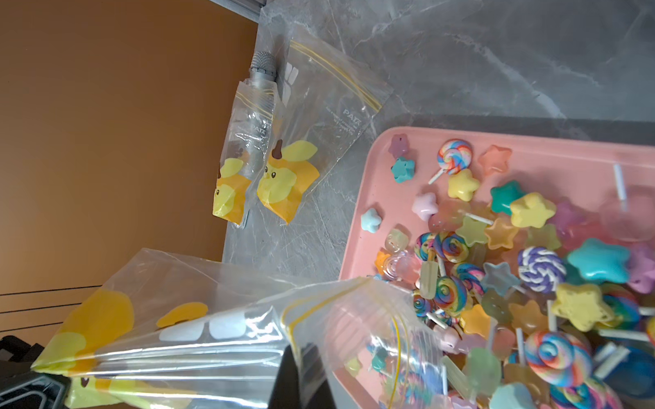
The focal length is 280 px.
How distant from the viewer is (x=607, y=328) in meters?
0.16

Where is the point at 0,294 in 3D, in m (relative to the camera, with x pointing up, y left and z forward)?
(-0.153, 0.594, 0.445)

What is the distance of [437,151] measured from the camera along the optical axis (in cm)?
25.4

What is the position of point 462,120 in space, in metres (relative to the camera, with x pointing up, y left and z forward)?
(0.067, -0.112, 0.245)

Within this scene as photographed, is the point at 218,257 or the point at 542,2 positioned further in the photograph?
the point at 218,257

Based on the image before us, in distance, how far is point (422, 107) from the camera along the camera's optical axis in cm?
27.4

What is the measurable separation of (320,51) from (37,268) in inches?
24.45

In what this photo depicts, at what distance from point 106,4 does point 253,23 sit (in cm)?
27.5

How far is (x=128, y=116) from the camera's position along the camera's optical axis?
1.613 feet

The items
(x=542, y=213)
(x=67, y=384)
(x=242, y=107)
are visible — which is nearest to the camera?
(x=67, y=384)

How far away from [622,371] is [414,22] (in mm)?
289

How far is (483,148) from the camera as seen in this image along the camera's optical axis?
0.740 ft

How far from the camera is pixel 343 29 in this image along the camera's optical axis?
1.196 ft

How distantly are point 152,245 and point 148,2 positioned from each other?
0.45m

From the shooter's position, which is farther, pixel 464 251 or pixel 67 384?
pixel 464 251

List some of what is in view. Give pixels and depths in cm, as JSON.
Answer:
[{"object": "silver cylinder", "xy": [263, 67], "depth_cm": 45.8}, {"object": "candies", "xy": [513, 282], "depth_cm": 19.5}]

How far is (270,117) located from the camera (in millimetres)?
361

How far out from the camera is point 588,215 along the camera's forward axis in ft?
0.59
